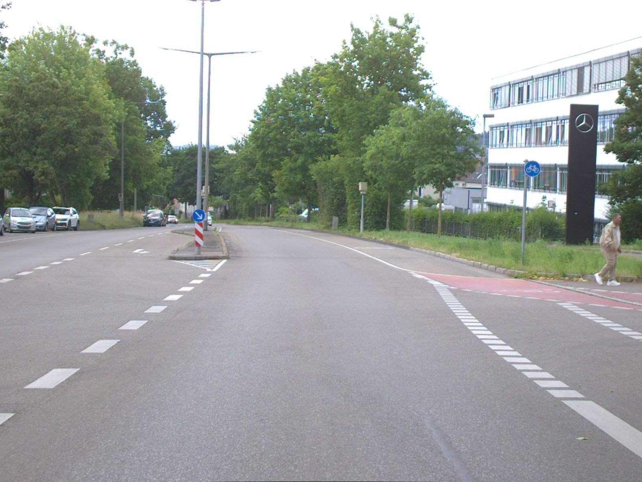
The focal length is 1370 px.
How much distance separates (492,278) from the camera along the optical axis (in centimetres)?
3248

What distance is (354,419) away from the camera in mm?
10027

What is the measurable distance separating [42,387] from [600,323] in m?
10.1

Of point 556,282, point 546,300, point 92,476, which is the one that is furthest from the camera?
point 556,282

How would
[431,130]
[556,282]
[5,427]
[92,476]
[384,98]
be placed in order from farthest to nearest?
1. [384,98]
2. [431,130]
3. [556,282]
4. [5,427]
5. [92,476]

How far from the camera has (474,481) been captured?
303 inches

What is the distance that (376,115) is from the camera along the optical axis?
79.9 meters

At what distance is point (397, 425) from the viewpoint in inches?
380

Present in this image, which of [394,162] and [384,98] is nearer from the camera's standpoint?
[394,162]

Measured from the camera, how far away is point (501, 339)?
16.7m

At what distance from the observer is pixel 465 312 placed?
21.3 metres

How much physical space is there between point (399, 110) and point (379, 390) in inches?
2711

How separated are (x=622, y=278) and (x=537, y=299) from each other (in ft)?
18.2

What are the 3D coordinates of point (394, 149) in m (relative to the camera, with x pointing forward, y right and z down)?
(66.67, 3.57, -4.41)

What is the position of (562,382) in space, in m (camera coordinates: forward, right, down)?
(12.28, 2.15, 1.26)

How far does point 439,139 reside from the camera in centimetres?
5865

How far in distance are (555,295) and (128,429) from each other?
1783cm

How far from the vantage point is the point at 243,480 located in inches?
304

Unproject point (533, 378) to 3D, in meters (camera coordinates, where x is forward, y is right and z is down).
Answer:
(12.72, 1.96, 1.26)

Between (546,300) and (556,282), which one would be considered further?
(556,282)

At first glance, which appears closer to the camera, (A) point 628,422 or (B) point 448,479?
(B) point 448,479

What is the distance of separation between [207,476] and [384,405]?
3065 mm

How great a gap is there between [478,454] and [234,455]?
1.51 metres
